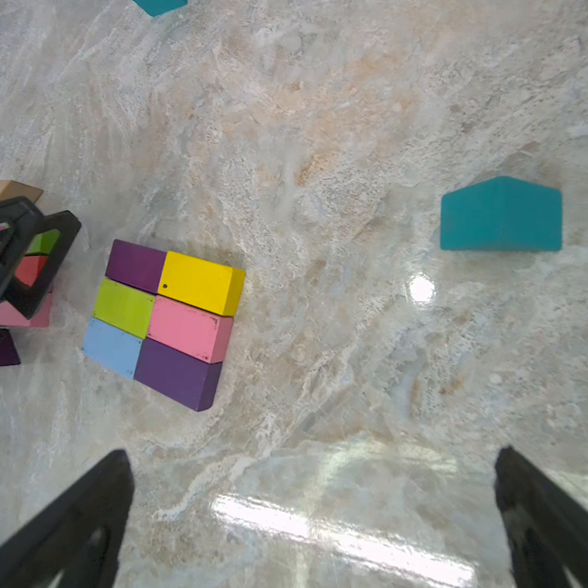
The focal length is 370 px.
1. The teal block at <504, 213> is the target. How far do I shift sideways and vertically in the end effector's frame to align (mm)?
The alignment correction needed for the teal block at <504, 213> in the gripper's own frame is 86 millimeters to the right and 28 millimeters up.
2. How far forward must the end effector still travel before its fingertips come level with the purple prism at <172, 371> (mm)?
About 130 millimeters, forward only.
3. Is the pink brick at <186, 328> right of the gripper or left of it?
The pink brick at <186, 328>? left.
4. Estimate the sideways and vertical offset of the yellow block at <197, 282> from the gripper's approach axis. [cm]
Move the gripper 8.6 centimeters to the left and 4.0 centimeters down.
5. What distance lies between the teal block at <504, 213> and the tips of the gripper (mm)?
Close to 136 millimeters.
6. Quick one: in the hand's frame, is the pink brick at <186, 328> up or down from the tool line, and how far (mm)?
The up/down move of the end effector in its own frame that lines it up with the pink brick at <186, 328> is 65 millimeters down.
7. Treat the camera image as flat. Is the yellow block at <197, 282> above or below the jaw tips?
The yellow block at <197, 282> appears above the jaw tips in the camera image.
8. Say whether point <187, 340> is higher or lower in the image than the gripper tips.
Point <187, 340> is higher in the image.
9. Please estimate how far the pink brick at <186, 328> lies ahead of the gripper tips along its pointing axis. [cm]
14.3 centimeters.
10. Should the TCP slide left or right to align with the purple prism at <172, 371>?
Left, no doubt.
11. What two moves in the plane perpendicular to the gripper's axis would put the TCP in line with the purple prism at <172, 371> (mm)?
The in-plane displacement from the gripper axis to the purple prism at <172, 371> amounts to 102 millimeters to the left and 89 millimeters down.
